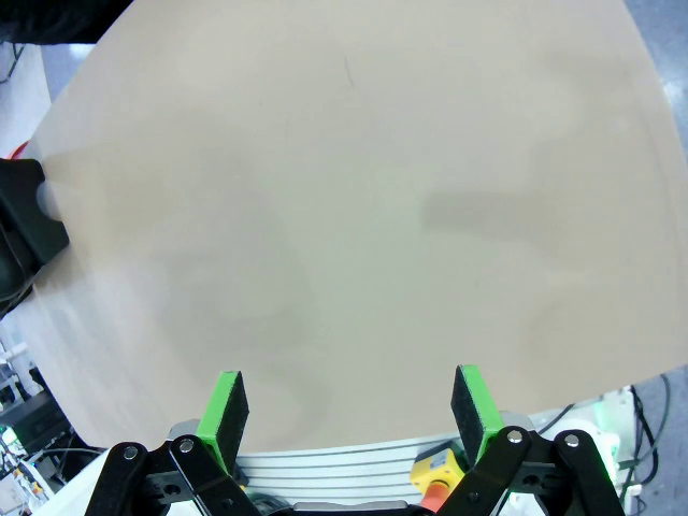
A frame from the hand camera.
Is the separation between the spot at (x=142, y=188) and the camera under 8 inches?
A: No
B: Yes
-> A
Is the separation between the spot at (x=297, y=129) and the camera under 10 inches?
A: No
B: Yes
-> A
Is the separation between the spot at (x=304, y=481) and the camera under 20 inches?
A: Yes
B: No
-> B
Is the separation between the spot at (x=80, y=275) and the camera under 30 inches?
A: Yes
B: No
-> A
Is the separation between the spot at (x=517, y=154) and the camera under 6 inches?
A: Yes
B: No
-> B
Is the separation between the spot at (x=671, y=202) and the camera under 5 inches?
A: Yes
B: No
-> B
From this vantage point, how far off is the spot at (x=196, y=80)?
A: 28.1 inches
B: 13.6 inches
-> B
